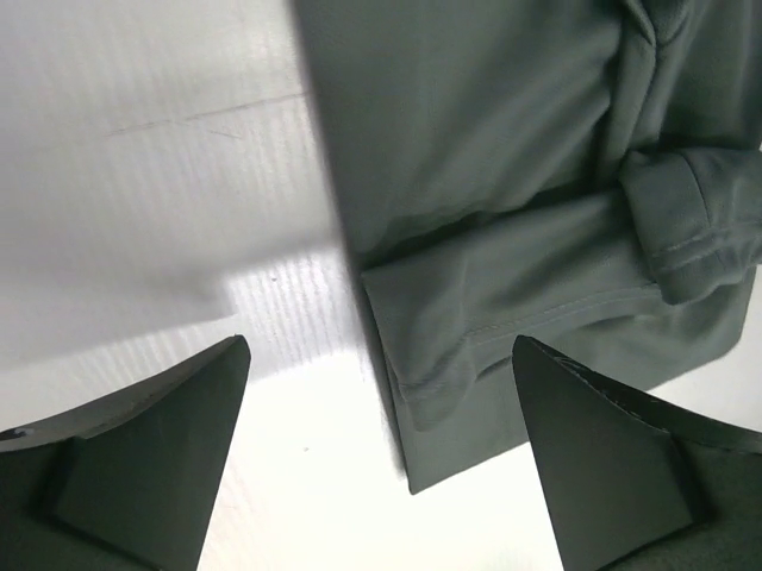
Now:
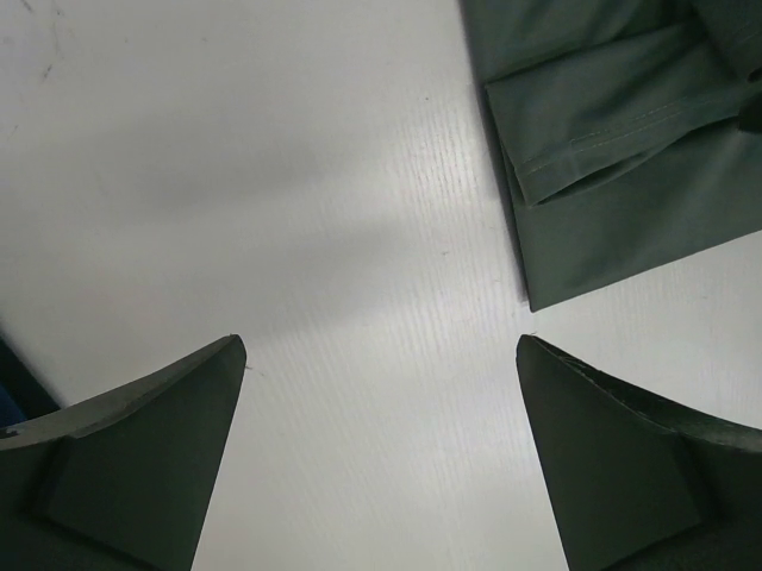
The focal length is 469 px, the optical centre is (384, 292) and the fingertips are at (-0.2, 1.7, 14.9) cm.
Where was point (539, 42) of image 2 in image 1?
[436, 206]
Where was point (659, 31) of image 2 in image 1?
[582, 200]
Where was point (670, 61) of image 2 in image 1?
[591, 244]
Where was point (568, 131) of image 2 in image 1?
[467, 326]
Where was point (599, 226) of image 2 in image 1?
[491, 406]
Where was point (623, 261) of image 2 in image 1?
[512, 434]
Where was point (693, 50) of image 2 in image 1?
[616, 233]
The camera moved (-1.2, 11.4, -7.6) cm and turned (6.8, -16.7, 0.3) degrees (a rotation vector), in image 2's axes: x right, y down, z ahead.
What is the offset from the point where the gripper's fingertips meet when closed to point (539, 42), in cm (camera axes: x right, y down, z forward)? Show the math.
Match in image 1: (436, 206)
Lens distortion: small
With the camera's turn undone = (436, 206) rotated by (-6.8, 16.7, -0.3) degrees = (581, 258)
Parallax in y = 258 - 42 = 216 px
Pixels from centre = 258 - 292 = -34 px
Depth = (focal length · move down - pixels from centre · move ahead) / parallax = (469 · 11.4 - (-34) · (-7.6)) / 216 = (5346.6 - 258.4) / 216 = 5088.2 / 216 = 23.6 cm
Right of the camera ≈ 7.9 cm
Down from the camera ≈ -12.8 cm
Offset = (right, down, depth) - fingertips = (7.9, -12.8, 23.6) - (-0.2, 1.7, 14.9) = (8.1, -14.5, 8.7) cm
Between the fingers? no
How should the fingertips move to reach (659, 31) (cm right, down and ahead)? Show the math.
Match in image 1: (582, 200)
Lens distortion: small
With the camera's turn undone = (582, 200) rotated by (-6.8, 16.7, -0.3) degrees = (765, 243)
Parallax in y = 243 - 31 = 212 px
Pixels from centre = 243 - 292 = -49 px
Depth = (focal length · move down - pixels from centre · move ahead) / parallax = (469 · 11.4 - (-49) · (-7.6)) / 212 = (5346.6 - 372.4) / 212 = 4974.2 / 212 = 23.5 cm
Right of the camera ≈ 14.0 cm
Down from the camera ≈ -13.3 cm
Offset = (right, down, depth) - fingertips = (14.0, -13.3, 23.5) - (-0.2, 1.7, 14.9) = (14.2, -15.0, 8.6) cm
Between the fingers? no
